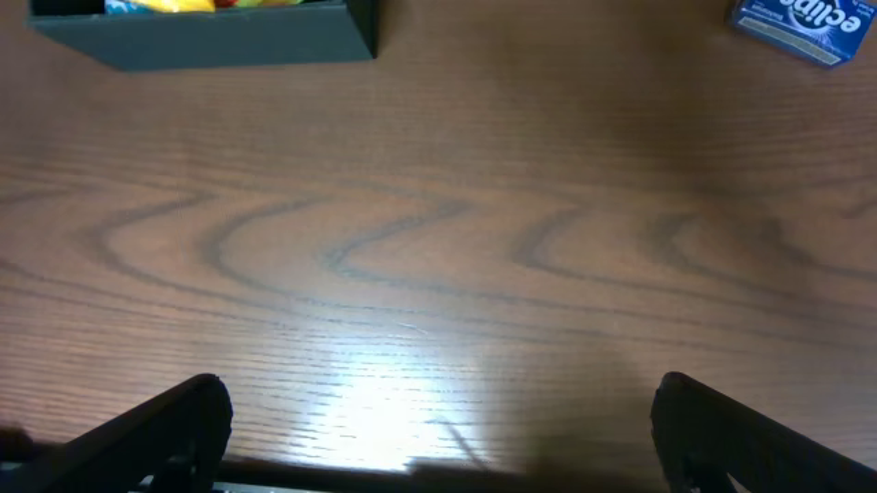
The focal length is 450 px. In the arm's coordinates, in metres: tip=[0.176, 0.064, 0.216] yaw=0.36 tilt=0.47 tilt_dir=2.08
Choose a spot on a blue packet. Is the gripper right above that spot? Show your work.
Blue packet: pixel (817, 28)
Where the gripper would land: (459, 305)
Gap right in the picture ≈ 0.229 m
Gap up in the picture ≈ 0.183 m
Picture right, in the arm's axes = (cos(yaw), sin(yaw)) = (cos(0.36), sin(0.36)) = (0.936, 0.352)
Picture up, in the arm's axes = (-sin(yaw), cos(yaw)) = (-0.352, 0.936)
Move = gap right × picture right + gap up × picture up = 0.229 × (0.936, 0.352) + 0.183 × (-0.352, 0.936) = (0.150, 0.252) m
New position = tip + move = (0.176, 0.064) + (0.150, 0.252) = (0.326, 0.316) m
Length of the move = √(0.150² + 0.252²) = 0.293 m
Lined up (within 0.02 m)? 0.293 ≥ 0.02, so no
